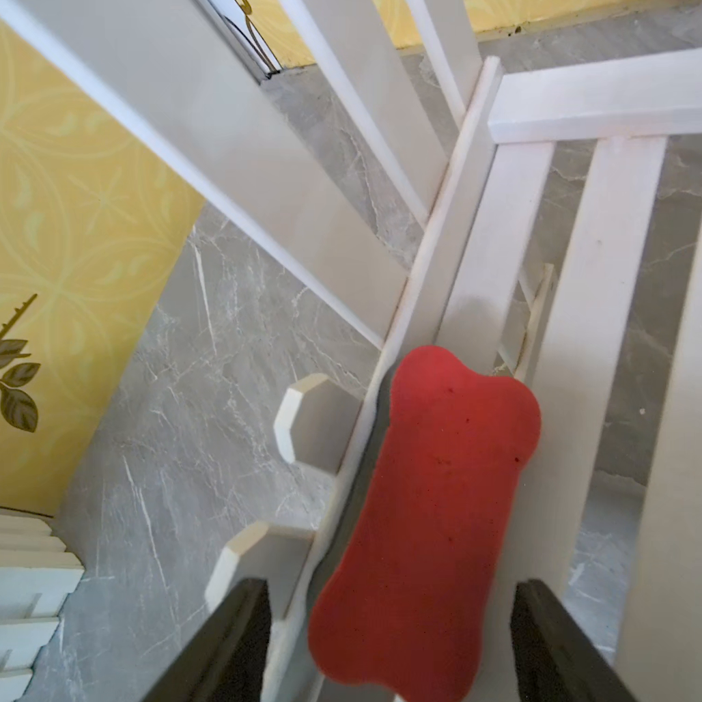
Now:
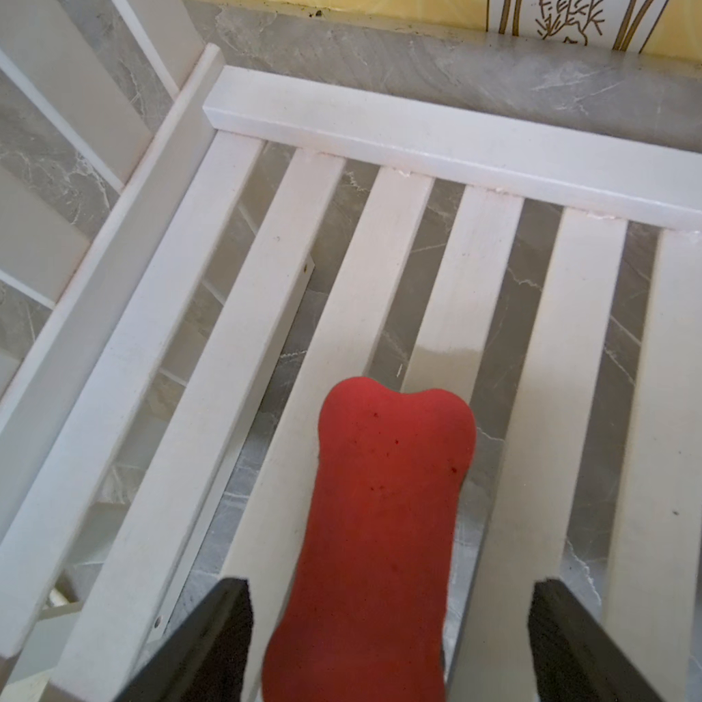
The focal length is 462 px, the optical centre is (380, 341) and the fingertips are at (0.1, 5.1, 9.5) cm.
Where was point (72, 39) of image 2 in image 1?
[397, 72]
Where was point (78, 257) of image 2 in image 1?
[400, 289]
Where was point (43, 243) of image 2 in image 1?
[377, 277]
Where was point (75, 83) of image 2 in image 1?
[396, 115]
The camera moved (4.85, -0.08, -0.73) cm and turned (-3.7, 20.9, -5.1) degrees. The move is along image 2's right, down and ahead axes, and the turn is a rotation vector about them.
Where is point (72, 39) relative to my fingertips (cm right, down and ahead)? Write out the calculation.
Match in image 1: (397, 72)
Lens distortion: small
With the camera's turn undone = (397, 72) rotated by (3.7, -20.9, 5.1) degrees = (248, 11)
Disparity in x = 248 − 72 = 176 px
Pixels from centre = 248 − 380 = -132 px
Depth = (focal length × move right − pixels from centre × move ahead) / disparity = (462 × 4.85 − (-132) × (-0.73)) / 176 = (2240.7 − 96.36) / 176 = 2144.34 / 176 = 12.2 cm
Right of the camera ≈ -8.2 cm
Down from the camera ≈ -7.5 cm
Offset = (right, down, depth) − fingertips = (-8.2, -7.5, 12.2) − (0.1, 5.1, 9.5) = (-8.3, -12.6, 2.7) cm
Is that point where the fingertips would close? no
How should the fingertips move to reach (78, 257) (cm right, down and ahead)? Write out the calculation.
Match in image 1: (400, 289)
Lens distortion: small
With the camera's turn undone = (400, 289) rotated by (3.7, -20.9, 5.1) degrees = (232, 249)
Disparity in x = 232 − 78 = 154 px
Pixels from centre = 232 − 380 = -148 px
Depth = (focal length × move right − pixels from centre × move ahead) / disparity = (462 × 4.85 − (-148) × (-0.73)) / 154 = (2240.7 − 108.04) / 154 = 2132.66 / 154 = 13.8 cm
Right of the camera = (x − centre x) × depth / focal length = (78 − 380) × 13.8 / 462 = -9.0 cm
Down from the camera = (y − centre y) × depth / focal length = (257 − 341) × 13.8 / 462 = -2.5 cm
Offset = (right, down, depth) − fingertips = (-9.0, -2.5, 13.8) − (0.1, 5.1, 9.5) = (-9.1, -7.6, 4.3) cm
Is that point where the fingertips would close? no
